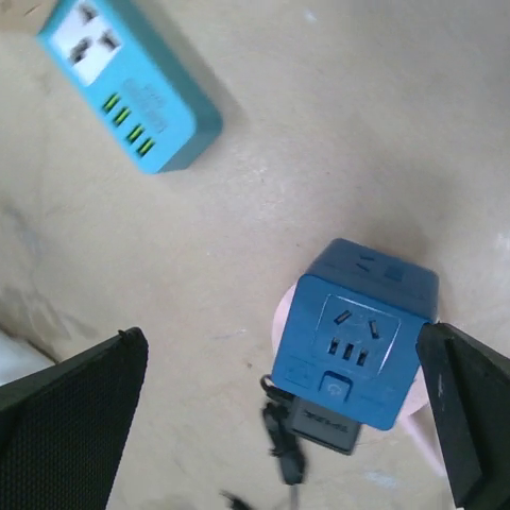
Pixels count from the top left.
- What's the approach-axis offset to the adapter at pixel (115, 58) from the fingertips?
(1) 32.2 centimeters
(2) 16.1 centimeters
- 2
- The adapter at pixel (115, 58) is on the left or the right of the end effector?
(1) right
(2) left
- 2
